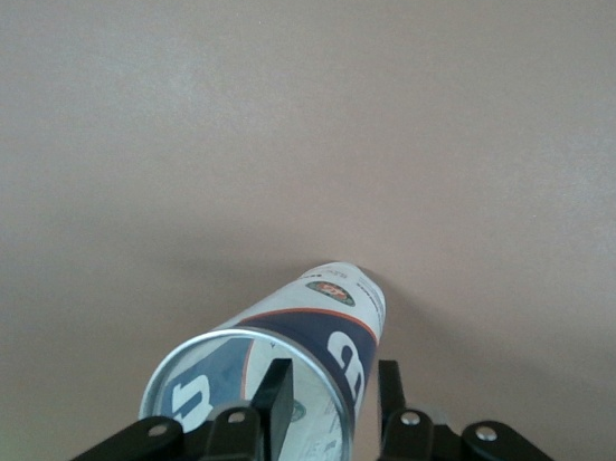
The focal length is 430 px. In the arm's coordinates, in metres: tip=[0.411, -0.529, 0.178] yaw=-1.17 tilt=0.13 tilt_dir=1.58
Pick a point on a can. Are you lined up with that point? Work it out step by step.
Can: at (321, 322)
Where the gripper would land: (376, 307)
Error right in the picture ≈ -0.006 m
Error up in the picture ≈ 0.029 m (measured parallel to the ground, though from here the point appears below the landing spot)
Picture right, in the arm's axes = (cos(yaw), sin(yaw)) = (cos(-1.17), sin(-1.17)) = (0.390, -0.921)
Picture up, in the arm's axes = (-sin(yaw), cos(yaw)) = (0.921, 0.390)
Move = error right · picture right + error up · picture up = -0.006 · (0.390, -0.921) + 0.029 · (0.921, 0.390) = (0.024, 0.017) m
New position = tip + move = (0.411, -0.529) + (0.024, 0.017) = (0.435, -0.512) m
Distance to move = √(0.024² + 0.017²) = 0.029 m
Lined up (within 0.02 m)? 0.029 ≥ 0.02, so no
